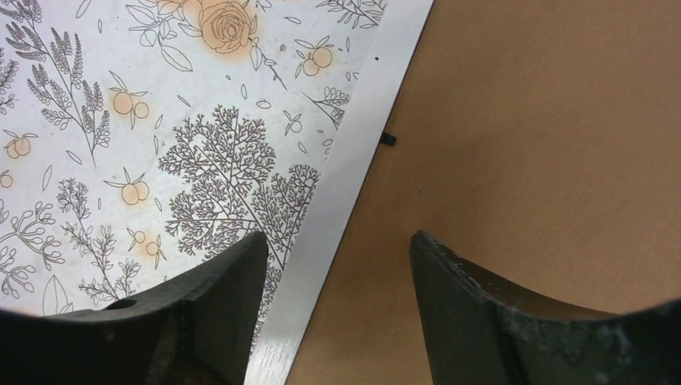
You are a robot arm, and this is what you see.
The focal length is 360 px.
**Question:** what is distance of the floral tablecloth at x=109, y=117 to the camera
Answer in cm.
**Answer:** Maybe 18.6 cm.

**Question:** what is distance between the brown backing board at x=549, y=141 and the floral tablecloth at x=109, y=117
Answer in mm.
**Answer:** My estimate is 213 mm.

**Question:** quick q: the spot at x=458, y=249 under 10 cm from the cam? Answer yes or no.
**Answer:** no

